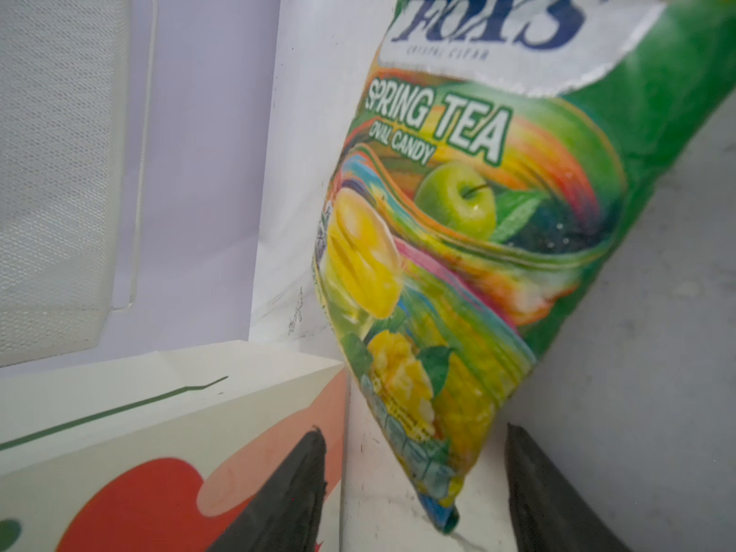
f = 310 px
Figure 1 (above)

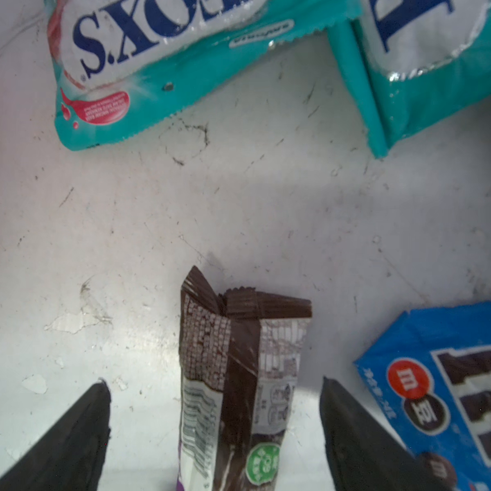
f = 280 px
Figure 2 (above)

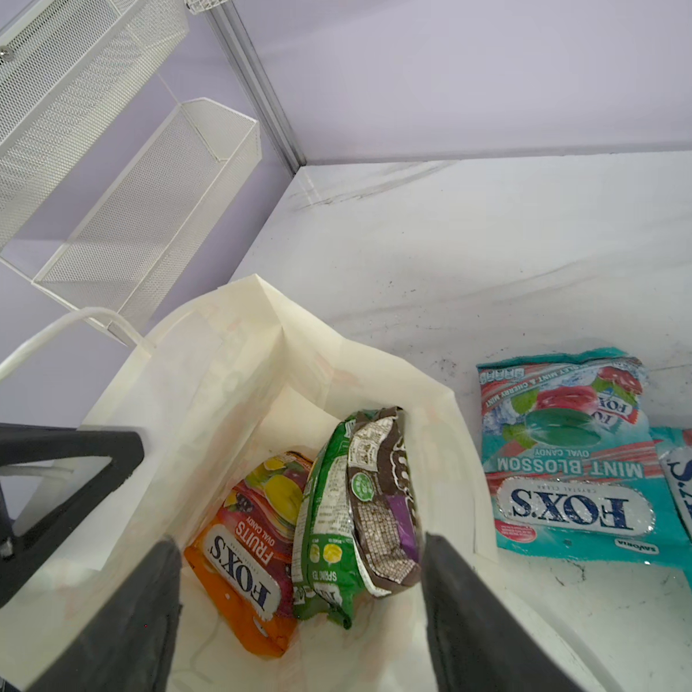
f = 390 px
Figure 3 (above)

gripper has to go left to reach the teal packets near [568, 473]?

No.

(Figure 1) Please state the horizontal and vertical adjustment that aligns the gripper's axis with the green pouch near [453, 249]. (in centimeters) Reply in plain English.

Move 1.2 centimetres right and 5.5 centimetres up to align with the green pouch near [453, 249].

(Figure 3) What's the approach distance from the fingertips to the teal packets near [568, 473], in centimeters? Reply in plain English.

That'd be 16.2 centimetres.

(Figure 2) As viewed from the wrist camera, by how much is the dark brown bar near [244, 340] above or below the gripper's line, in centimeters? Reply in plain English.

Moving 0.6 centimetres up aligns it.

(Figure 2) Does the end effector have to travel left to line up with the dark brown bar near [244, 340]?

No.

